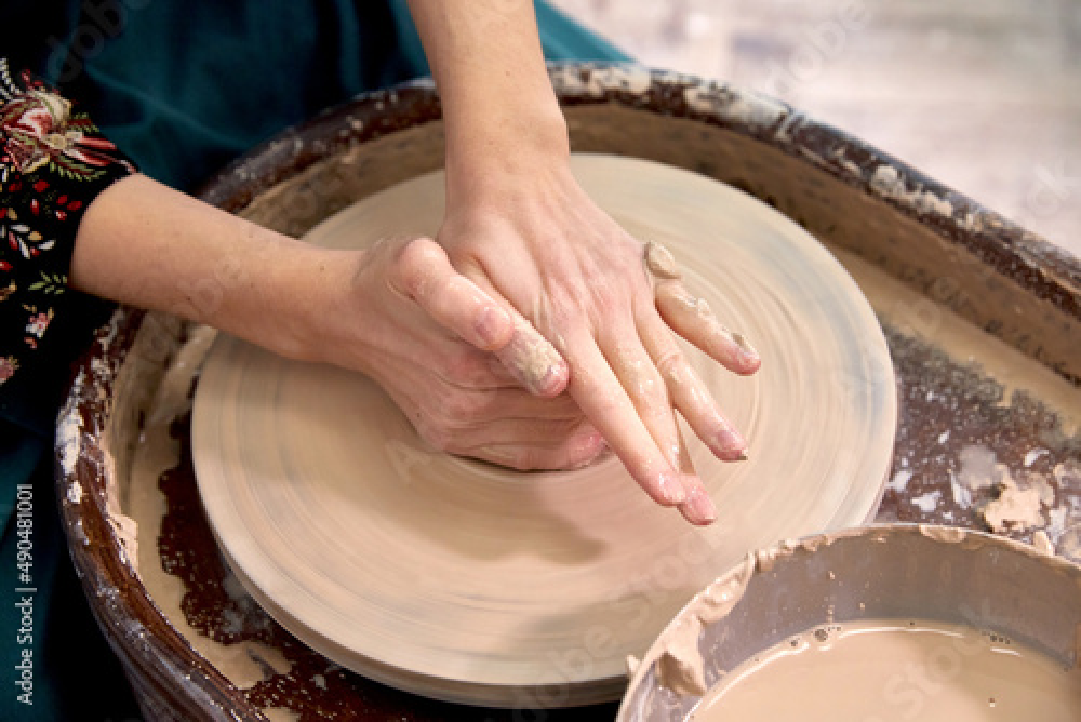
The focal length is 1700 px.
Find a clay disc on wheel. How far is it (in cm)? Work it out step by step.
Pixel: (563, 532)
Edge pixels: (238, 571), (887, 351)
Apparent size = sqrt((887 - 238)**2 + (571 - 351)**2) = 685 px
Real size ~ 30.5 cm
Distance from the camera = focal length * real size / apparent size = 1700 * 30.5 / 685 = 75.7 cm
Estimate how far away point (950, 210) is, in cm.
82.1
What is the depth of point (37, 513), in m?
0.83
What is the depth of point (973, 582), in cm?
66.0
